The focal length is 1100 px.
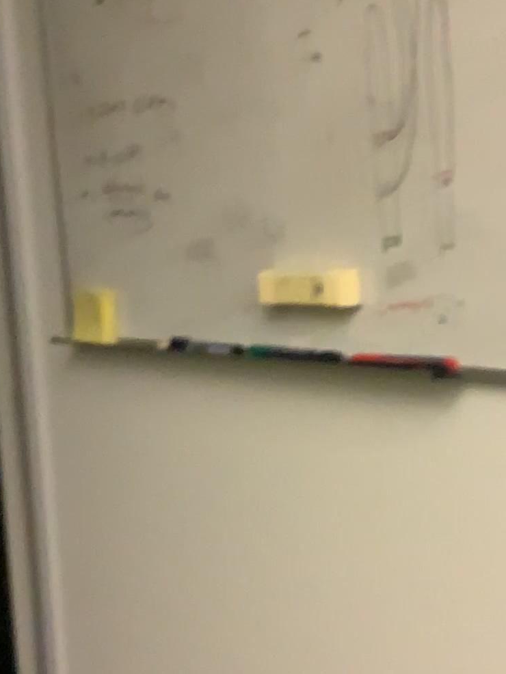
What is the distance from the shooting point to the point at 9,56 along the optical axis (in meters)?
1.67

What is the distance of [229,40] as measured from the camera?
1.37m

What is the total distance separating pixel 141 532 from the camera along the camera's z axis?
65.9 inches

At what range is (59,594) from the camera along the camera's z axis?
187cm

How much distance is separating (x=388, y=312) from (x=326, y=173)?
18cm

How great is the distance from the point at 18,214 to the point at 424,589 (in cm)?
86

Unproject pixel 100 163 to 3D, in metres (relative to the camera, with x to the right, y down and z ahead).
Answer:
(-0.22, -0.25, 1.61)

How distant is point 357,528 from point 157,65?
66cm

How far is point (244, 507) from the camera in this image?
4.89ft

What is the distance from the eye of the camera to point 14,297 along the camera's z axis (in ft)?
5.79

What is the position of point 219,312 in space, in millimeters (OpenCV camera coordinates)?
(-44, -32, 1457)

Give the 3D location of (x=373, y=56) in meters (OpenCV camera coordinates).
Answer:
(0.13, -0.31, 1.21)

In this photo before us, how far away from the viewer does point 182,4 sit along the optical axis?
1.43 meters

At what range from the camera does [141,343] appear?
62.5 inches

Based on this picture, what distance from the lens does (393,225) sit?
1.22 metres
